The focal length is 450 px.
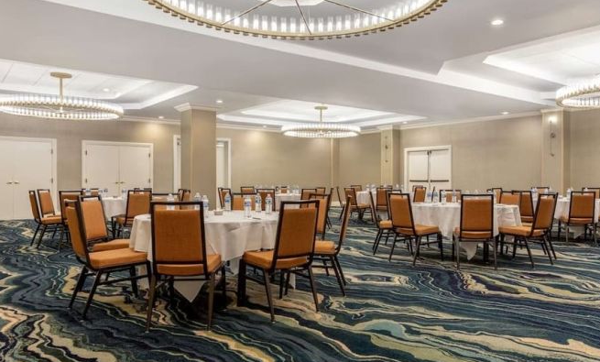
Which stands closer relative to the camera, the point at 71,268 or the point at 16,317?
the point at 16,317

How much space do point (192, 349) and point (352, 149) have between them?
572 inches

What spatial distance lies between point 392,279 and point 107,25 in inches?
167

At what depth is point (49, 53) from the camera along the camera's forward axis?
6.08 m

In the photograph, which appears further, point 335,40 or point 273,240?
point 335,40

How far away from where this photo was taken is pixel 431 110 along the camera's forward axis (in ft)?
37.3

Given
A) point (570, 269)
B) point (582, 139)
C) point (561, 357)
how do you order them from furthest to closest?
point (582, 139) > point (570, 269) > point (561, 357)

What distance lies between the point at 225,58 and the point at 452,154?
387 inches

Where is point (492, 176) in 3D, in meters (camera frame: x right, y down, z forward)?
(5.76, -0.14, 13.17)

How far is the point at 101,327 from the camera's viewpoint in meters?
3.44

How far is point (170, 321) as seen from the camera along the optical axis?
3554mm

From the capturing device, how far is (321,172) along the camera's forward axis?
17.3 metres

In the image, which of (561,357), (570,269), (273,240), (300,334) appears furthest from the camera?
(570,269)

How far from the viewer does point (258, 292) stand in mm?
4364

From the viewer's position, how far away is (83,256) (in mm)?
3751

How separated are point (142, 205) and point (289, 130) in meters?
6.52

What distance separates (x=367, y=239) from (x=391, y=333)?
16.0 ft

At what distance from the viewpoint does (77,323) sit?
139 inches

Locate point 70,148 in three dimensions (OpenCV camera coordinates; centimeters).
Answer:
(-630, -91, 1266)

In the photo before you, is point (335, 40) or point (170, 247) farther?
point (335, 40)

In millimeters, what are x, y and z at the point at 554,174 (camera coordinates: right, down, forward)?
(6652, -168, 11420)

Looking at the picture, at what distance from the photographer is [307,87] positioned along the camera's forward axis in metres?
8.47

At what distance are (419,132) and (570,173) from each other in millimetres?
4966
